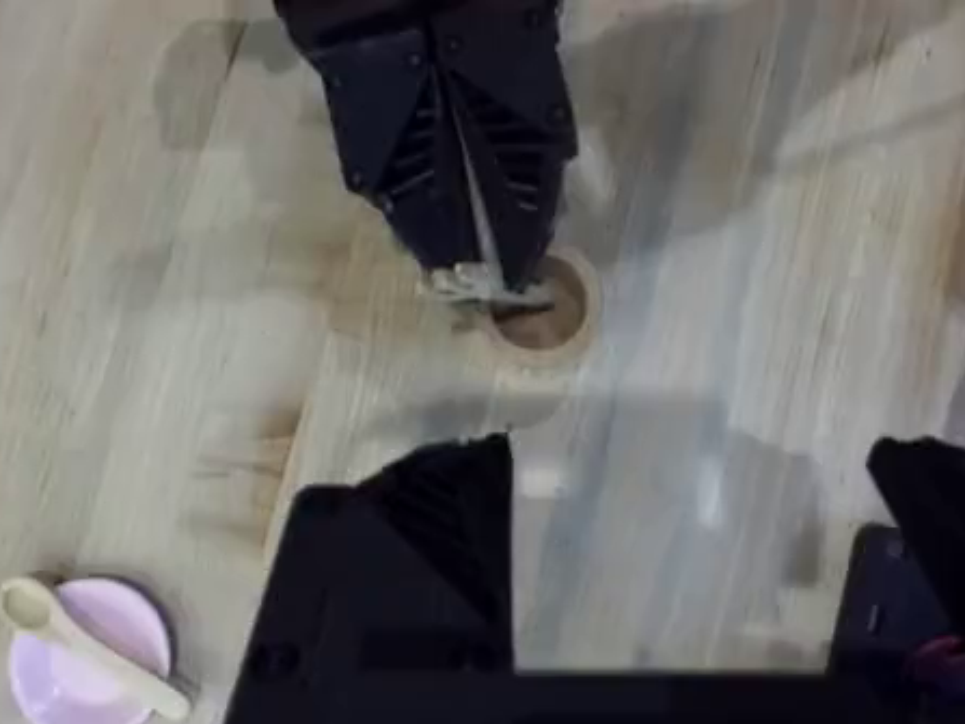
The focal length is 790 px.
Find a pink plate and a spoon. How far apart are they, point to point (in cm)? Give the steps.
Pink plate: pixel (76, 703), depth ≈ 38.5 cm
Spoon: pixel (29, 604), depth ≈ 38.0 cm
Gap in the image plane ≈ 5.4 cm
Depth gap = 38.5 − 38.0 = 0.5 cm
Total distance = √(gap in the image plane² + depth gap²) = √(5.4² + 0.5²) = 5.4 cm
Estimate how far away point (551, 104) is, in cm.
27.8
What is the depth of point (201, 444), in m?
0.40
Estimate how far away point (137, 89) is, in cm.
42.2
